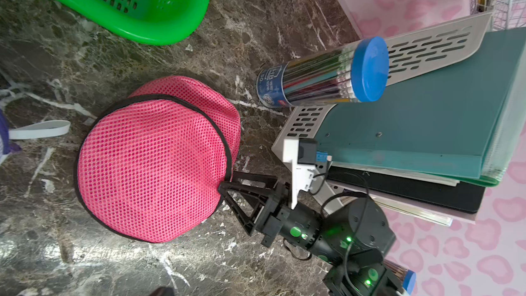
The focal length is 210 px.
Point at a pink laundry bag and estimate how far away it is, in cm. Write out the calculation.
Pixel: (154, 160)
Edges: (120, 233), (198, 81)
Apparent size = sqrt((198 - 120)**2 + (233 - 81)**2) = 171 px
Actual size ~ 21.0 cm
Distance from the camera = focal length * actual size / apparent size = 210 * 21.0 / 171 = 25.8 cm
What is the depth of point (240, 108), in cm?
37.4
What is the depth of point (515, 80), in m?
0.237
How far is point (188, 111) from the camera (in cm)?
26.5
